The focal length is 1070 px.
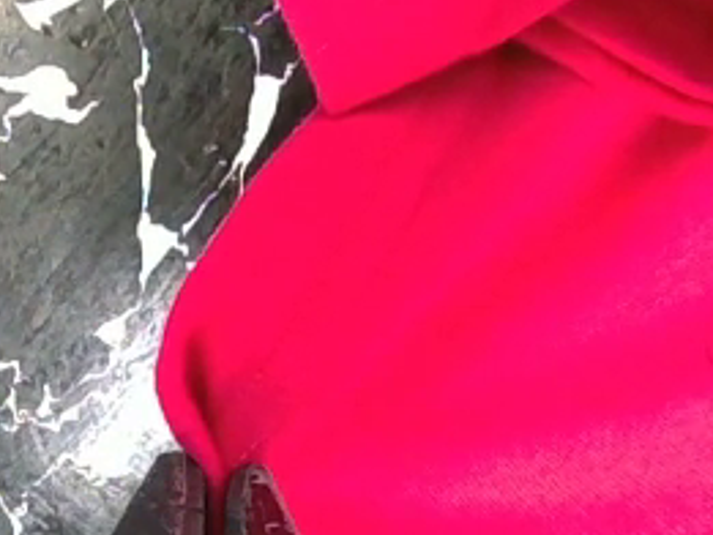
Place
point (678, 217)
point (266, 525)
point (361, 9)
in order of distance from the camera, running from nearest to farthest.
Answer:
point (266, 525) < point (361, 9) < point (678, 217)

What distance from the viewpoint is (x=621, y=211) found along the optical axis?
192mm

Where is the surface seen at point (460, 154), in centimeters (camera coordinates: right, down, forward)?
(1.7, -1.9, 18.6)

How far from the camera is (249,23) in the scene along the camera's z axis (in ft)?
0.626

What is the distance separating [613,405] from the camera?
0.201 metres

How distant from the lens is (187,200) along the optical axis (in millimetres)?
200

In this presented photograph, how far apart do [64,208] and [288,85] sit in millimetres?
48

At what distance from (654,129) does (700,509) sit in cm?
7.6

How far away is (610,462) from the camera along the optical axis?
0.674 feet

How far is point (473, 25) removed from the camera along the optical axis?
0.171 meters

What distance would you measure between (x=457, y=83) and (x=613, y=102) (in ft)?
0.086

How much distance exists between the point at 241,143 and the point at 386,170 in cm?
3.1

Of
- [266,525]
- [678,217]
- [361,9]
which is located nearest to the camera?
[266,525]

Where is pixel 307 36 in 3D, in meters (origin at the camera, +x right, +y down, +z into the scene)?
(-0.008, -0.037, 0.173)

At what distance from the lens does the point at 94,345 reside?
0.679 feet

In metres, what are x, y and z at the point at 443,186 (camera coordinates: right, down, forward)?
(0.014, -0.013, 0.186)

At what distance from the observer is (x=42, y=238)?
0.653 feet

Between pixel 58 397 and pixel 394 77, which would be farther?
pixel 58 397

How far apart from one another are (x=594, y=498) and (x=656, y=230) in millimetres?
53

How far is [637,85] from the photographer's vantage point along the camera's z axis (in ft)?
0.597

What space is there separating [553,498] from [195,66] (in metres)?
0.105
